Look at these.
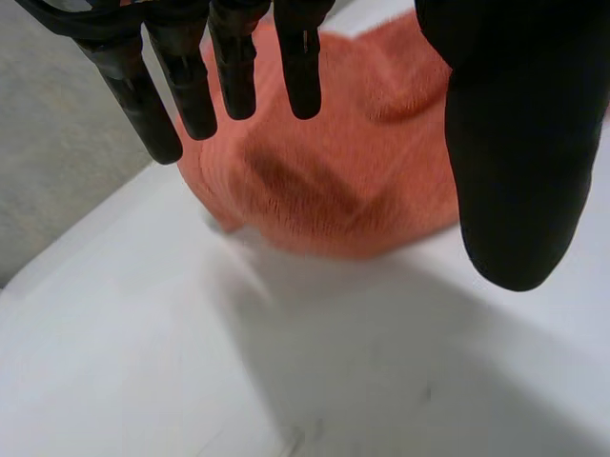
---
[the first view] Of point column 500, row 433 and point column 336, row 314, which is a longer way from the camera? Point column 336, row 314
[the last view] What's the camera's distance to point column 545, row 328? Approx. 119 mm
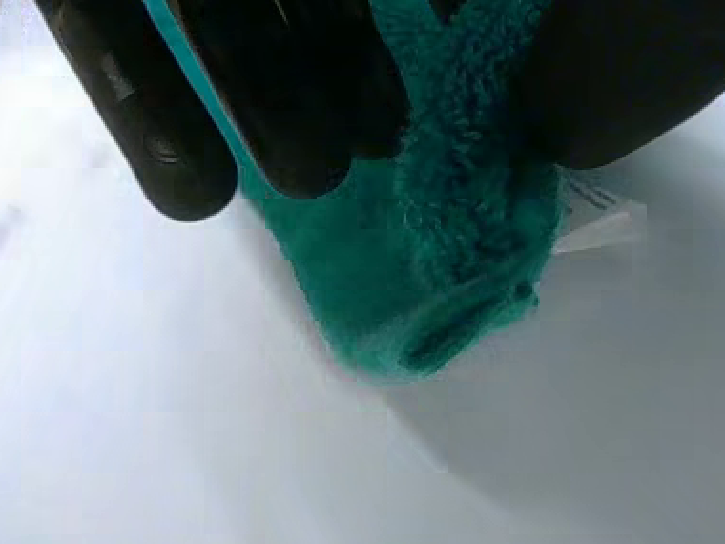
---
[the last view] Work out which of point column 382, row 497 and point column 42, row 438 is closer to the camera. Point column 382, row 497
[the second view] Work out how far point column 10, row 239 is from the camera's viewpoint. Approx. 247 mm
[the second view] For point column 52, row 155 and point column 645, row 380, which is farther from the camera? Point column 52, row 155
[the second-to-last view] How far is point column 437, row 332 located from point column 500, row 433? Approx. 38 mm
